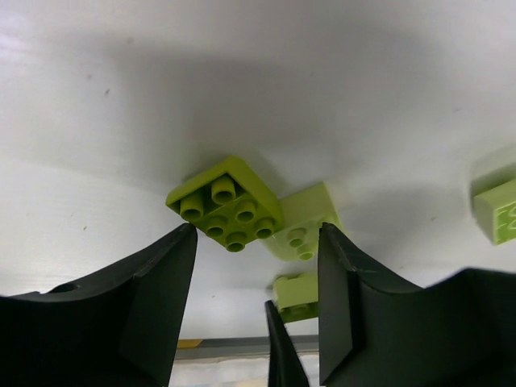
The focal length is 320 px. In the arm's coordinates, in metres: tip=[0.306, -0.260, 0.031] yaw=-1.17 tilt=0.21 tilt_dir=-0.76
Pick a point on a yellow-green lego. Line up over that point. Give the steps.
Yellow-green lego: pixel (224, 201)
Where the gripper would land: (245, 231)
Gap right in the picture ~ -0.009 m
Gap up in the picture ~ 0.025 m
Picture right, in the arm's axes = (cos(yaw), sin(yaw)) = (cos(-1.17), sin(-1.17)) = (0.390, -0.921)
Picture up, in the arm's axes = (-sin(yaw), cos(yaw)) = (0.921, 0.390)
Move = gap right * picture right + gap up * picture up = -0.009 * (0.390, -0.921) + 0.025 * (0.921, 0.390) = (0.020, 0.018) m
New position = tip + move = (0.306, -0.260) + (0.020, 0.018) = (0.326, -0.242) m
Distance to move = sqrt(0.020**2 + 0.018**2) = 0.027 m
Lined up to begin with (within 0.02 m)? 0.027 >= 0.02, so no
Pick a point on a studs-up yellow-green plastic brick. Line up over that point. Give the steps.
Studs-up yellow-green plastic brick: pixel (495, 205)
Where the gripper would land: (245, 231)
Gap right in the picture ~ 0.133 m
Gap up in the picture ~ -0.004 m
Picture right, in the arm's axes = (cos(yaw), sin(yaw)) = (cos(-1.17), sin(-1.17)) = (0.390, -0.921)
Picture up, in the arm's axes = (-sin(yaw), cos(yaw)) = (0.921, 0.390)
Move = gap right * picture right + gap up * picture up = 0.133 * (0.390, -0.921) + (-0.004) * (0.921, 0.390) = (0.048, -0.124) m
New position = tip + move = (0.306, -0.260) + (0.048, -0.124) = (0.354, -0.384) m
Distance to move = sqrt(0.048**2 + (-0.124)**2) = 0.133 m
Lined up to begin with (within 0.02 m)? 0.133 >= 0.02, so no
